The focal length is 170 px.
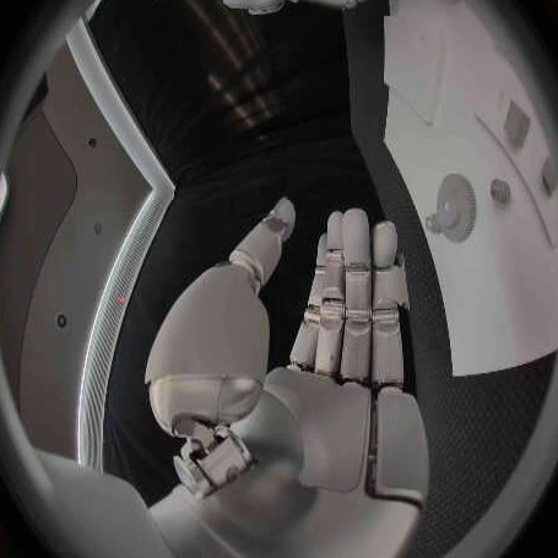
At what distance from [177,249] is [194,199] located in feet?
1.272

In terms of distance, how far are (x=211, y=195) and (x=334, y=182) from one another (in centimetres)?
87.1

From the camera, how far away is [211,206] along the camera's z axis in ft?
3.566

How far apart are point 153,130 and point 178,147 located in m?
0.269

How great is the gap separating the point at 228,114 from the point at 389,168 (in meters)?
1.143

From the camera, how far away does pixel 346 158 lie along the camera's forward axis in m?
0.859

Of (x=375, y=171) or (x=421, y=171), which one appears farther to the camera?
(x=375, y=171)

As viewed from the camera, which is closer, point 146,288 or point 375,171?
point 375,171

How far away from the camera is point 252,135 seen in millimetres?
1056

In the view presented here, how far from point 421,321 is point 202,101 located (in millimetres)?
1426

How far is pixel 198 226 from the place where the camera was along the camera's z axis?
106.3 cm

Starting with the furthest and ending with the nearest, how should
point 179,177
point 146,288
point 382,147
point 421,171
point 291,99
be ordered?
point 179,177 > point 146,288 > point 291,99 > point 382,147 > point 421,171

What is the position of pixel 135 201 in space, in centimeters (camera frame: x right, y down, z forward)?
(-130.6, -55.0, 112.0)

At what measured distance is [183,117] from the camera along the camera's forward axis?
0.913m

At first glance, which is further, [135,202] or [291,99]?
[135,202]

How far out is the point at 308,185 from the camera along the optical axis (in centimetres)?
87.4

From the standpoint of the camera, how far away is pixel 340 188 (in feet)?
2.643

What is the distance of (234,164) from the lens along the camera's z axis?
46.56 inches

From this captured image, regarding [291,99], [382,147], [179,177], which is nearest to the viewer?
[382,147]

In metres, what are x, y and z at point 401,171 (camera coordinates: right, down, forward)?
(0.222, -0.155, 0.228)

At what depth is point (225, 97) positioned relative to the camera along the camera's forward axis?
32.03 inches

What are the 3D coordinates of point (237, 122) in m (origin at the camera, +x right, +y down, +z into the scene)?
(-0.303, -0.900, 0.972)

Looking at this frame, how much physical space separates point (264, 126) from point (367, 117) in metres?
0.910
